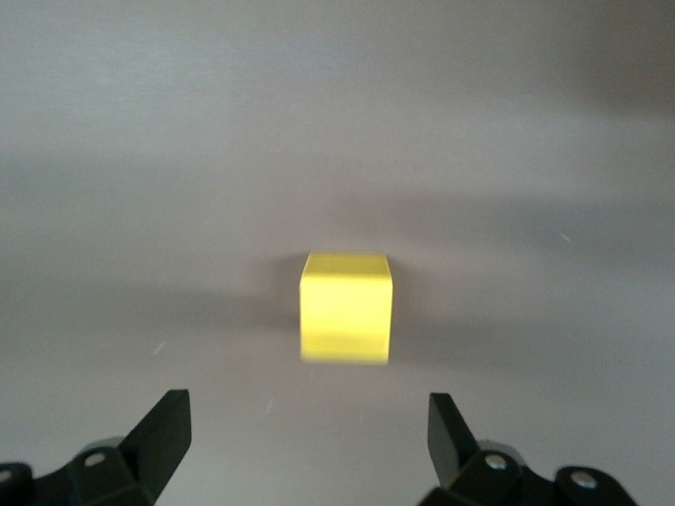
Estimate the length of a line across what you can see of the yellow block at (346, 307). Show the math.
Actual size ~ 4.9 cm
Edge pixels: (301, 306), (391, 309)
Size in the image = sqrt((391 - 301)**2 + (309 - 306)**2) = 90 px
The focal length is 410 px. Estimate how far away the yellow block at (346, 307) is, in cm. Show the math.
Depth = focal length * actual size / size in the image = 410 * 4.9 / 90 = 22.3 cm
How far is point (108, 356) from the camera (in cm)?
28.7
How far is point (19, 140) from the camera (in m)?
0.25
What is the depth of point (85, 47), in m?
0.23
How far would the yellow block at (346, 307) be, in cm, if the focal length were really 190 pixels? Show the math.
Depth = focal length * actual size / size in the image = 190 * 4.9 / 90 = 10.3 cm
